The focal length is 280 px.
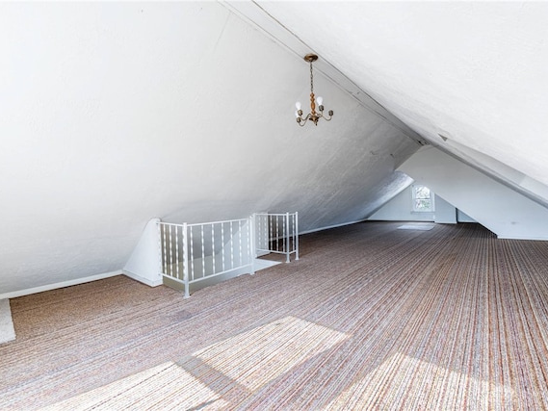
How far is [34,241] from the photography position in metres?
3.18

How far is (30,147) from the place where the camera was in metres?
2.35

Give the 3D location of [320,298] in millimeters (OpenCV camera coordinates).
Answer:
(524, 1047, 3152)

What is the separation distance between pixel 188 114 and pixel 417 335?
2.91m

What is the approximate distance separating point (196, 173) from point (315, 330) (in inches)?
93.0

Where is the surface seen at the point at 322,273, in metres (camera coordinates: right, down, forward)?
(0.72, 1.01, 4.17)

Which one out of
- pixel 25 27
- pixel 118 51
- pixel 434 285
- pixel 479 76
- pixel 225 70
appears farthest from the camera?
pixel 434 285

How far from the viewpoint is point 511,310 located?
2629 millimetres

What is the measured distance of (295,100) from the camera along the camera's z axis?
3.70 meters

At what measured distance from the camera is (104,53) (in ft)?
7.00

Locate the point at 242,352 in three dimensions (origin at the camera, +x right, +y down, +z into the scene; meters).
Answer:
(-0.23, 1.09, 2.11)

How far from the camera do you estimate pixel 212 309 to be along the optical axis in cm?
299

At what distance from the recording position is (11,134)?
2202mm

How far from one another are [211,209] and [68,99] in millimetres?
2593

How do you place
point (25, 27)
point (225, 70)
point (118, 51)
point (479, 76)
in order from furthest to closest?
point (225, 70)
point (118, 51)
point (25, 27)
point (479, 76)

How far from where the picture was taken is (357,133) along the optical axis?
17.3 ft

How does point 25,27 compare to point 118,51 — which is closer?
point 25,27

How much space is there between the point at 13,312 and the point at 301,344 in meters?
3.16

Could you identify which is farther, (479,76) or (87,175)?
(87,175)

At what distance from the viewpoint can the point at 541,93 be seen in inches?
36.5

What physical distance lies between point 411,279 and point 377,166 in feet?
13.4

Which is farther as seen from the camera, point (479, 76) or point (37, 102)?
point (37, 102)

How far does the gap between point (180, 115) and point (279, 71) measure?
3.96 ft
